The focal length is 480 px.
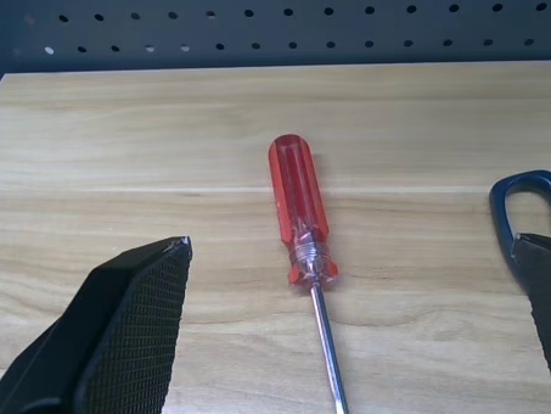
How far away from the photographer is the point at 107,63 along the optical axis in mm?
349

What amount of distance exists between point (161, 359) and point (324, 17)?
0.25 m

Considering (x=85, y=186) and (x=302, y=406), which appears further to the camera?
(x=85, y=186)

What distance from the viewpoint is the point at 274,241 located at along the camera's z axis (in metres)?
0.25

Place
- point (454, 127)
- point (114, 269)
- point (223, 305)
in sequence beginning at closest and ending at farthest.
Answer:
point (114, 269), point (223, 305), point (454, 127)

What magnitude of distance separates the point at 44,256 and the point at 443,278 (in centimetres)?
21.1

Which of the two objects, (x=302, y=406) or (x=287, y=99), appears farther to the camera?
(x=287, y=99)

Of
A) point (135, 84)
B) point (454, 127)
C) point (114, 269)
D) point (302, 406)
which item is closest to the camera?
point (114, 269)

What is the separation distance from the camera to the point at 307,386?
0.688 ft

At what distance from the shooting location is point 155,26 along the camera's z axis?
0.31 m

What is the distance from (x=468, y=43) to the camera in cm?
28.6

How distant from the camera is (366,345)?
0.21 meters

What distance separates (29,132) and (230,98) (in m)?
0.14

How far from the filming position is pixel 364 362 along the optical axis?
8.28 inches

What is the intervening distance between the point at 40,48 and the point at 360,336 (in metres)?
0.29

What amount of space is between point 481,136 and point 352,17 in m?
0.10

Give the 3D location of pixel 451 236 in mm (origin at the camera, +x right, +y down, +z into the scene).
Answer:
(89, 15, 235)

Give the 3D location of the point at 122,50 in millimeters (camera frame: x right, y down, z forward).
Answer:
(-104, -107, 336)

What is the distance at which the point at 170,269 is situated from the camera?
9.5 cm

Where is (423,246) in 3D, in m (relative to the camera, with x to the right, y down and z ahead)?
(0.074, 0.020, 0.235)

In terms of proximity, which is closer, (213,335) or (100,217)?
(213,335)

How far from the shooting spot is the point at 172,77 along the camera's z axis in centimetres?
33.7

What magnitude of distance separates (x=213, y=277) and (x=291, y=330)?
50 mm
